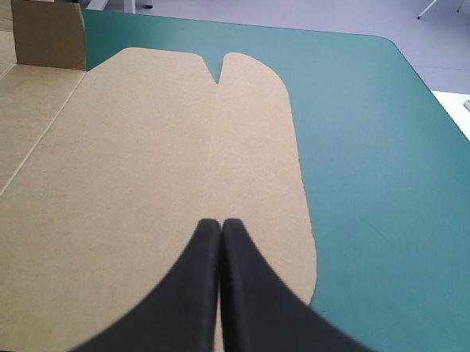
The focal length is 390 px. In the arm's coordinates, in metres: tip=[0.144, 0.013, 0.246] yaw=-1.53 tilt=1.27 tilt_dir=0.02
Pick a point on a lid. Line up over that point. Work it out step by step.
Lid: pixel (146, 170)
Going straight down, the gripper lands: below the picture
Gap right in the picture ≈ -0.057 m
Gap up in the picture ≈ 0.211 m
Picture right, in the arm's axes = (cos(yaw), sin(yaw)) = (cos(-1.53), sin(-1.53)) = (0.041, -0.999)
Picture up, in the arm's axes = (-sin(yaw), cos(yaw)) = (0.999, 0.041)
Move = gap right × picture right + gap up × picture up = -0.057 × (0.041, -0.999) + 0.211 × (0.999, 0.041) = (0.208, 0.066) m
Target = tip + move = (0.144, 0.013) + (0.208, 0.066) = (0.352, 0.079) m
Length of the move = √(0.208² + 0.066²) = 0.218 m
Lined up to begin with (within 0.02 m)? 0.218 ≥ 0.02, so no
